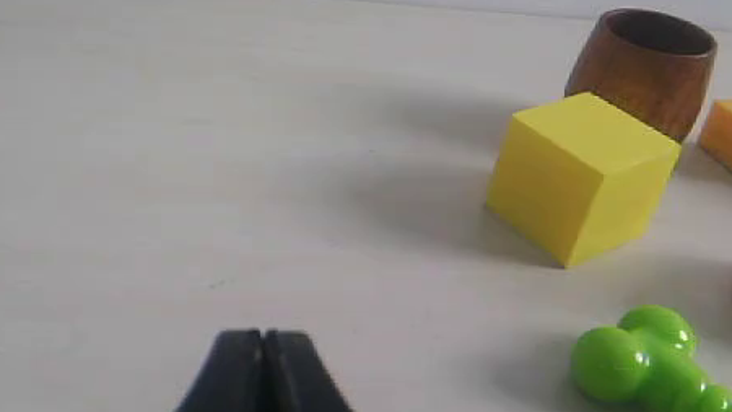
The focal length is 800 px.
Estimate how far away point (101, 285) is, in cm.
36.9
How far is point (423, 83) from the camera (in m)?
0.553
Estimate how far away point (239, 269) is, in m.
0.384
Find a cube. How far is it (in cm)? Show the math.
Pixel: (581, 171)
Endpoints: (504, 138), (649, 219)
Apparent size = √((649 − 504)² + (219 − 138)²) = 166 px
Actual size ≈ 8.5 cm
Depth = focal length × actual size / apparent size = 800 × 8.5 / 166 = 41.0 cm
